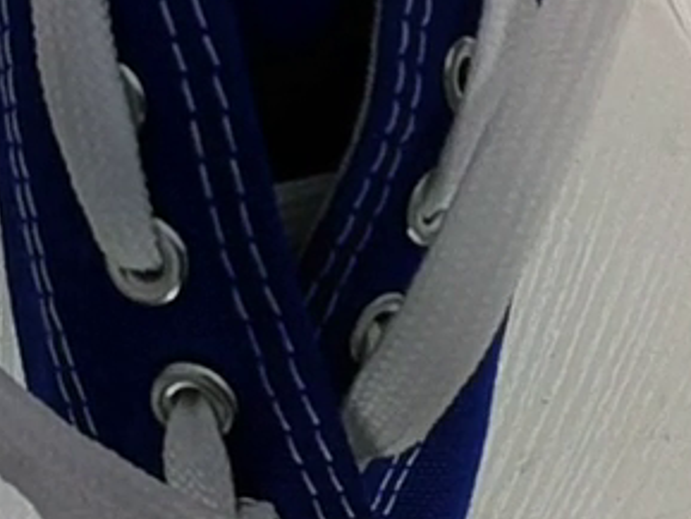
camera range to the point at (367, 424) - 0.090 m
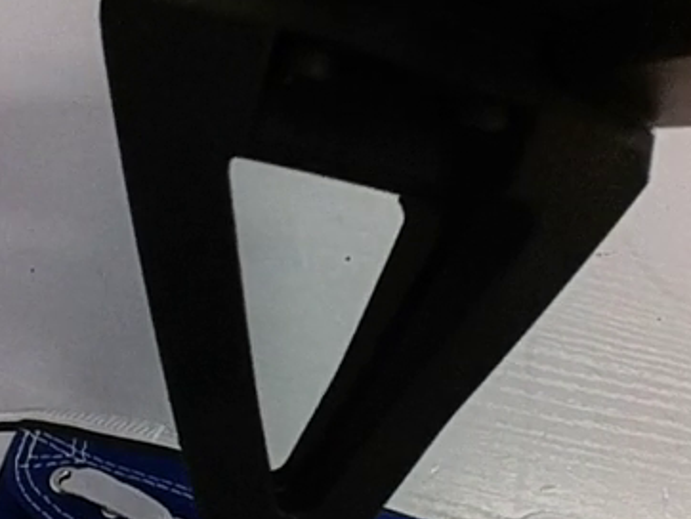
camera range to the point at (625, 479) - 0.200 m
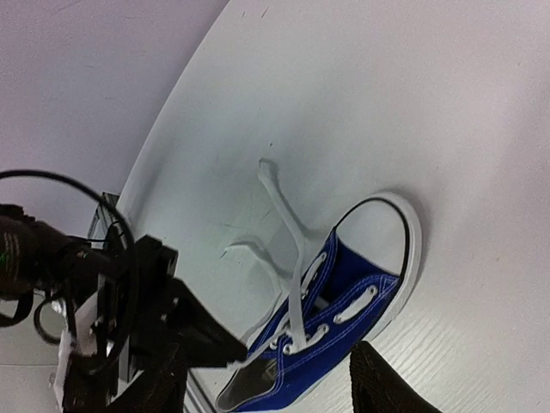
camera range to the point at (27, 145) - 0.455 m
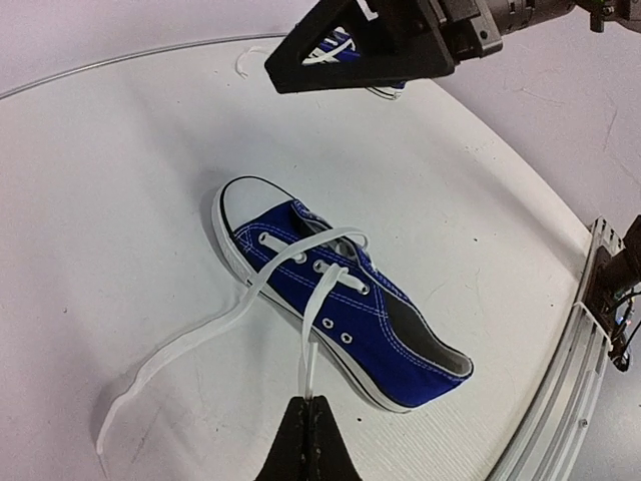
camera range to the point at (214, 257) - 0.290 m
